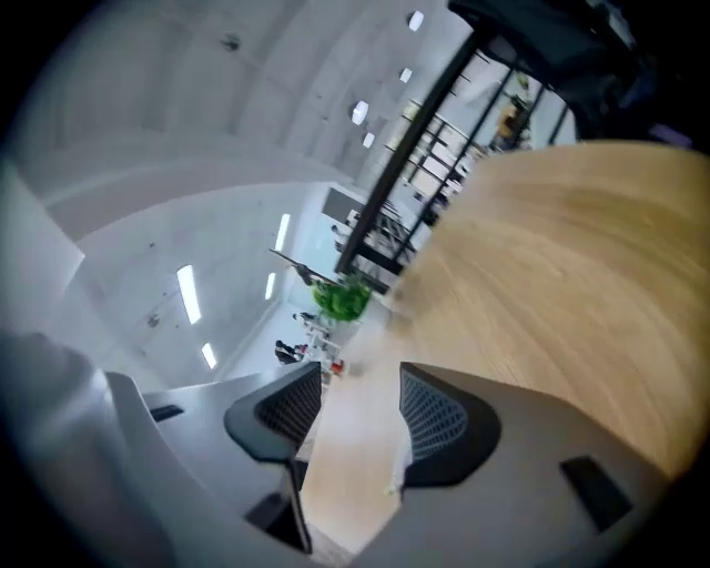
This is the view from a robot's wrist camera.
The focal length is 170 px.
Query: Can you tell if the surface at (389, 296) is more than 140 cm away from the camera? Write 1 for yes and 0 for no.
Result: 0
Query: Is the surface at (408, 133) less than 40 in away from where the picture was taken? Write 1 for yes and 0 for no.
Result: 1
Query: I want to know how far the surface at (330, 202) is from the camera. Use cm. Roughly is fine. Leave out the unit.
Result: 524
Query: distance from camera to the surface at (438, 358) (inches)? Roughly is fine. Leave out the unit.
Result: 11
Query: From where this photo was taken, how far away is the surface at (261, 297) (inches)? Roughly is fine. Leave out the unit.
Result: 250
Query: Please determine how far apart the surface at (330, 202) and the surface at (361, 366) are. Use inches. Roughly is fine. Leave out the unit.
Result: 221
